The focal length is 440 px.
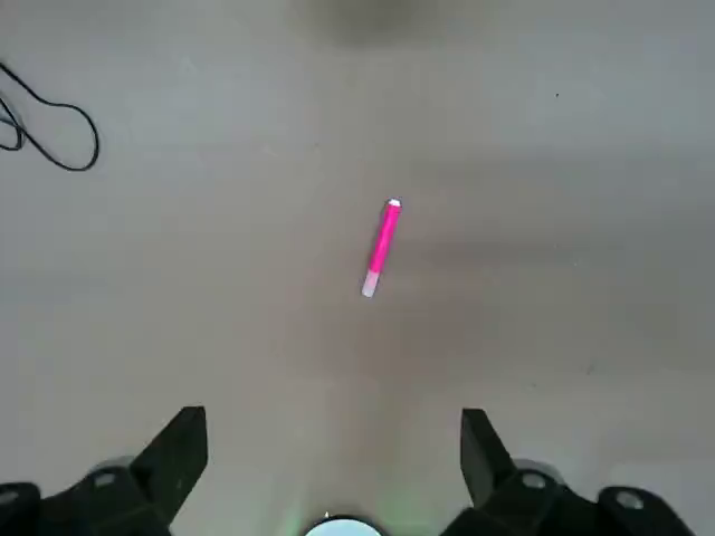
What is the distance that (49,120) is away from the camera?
508mm

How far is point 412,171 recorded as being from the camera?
21.48 inches

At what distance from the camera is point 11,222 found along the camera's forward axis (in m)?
0.542

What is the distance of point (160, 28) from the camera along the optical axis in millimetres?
485

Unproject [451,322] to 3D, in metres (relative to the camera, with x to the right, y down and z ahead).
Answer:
(0.130, 0.067, 0.610)

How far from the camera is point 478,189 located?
0.556 meters

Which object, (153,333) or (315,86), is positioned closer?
(315,86)

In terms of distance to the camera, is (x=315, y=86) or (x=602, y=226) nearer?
(x=315, y=86)

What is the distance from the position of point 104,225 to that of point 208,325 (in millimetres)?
183

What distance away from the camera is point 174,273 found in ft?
1.874

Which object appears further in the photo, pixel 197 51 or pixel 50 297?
pixel 50 297

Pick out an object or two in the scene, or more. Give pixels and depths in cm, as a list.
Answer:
- pink marker (382, 246): 56.2 cm

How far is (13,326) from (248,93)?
1.469 ft

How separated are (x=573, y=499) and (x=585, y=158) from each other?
55.1cm

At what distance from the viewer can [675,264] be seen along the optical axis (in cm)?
60.1

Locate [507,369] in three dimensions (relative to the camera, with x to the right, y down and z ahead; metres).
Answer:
(0.219, 0.140, 0.638)

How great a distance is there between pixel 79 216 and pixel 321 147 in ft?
1.040

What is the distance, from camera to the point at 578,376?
64.8cm
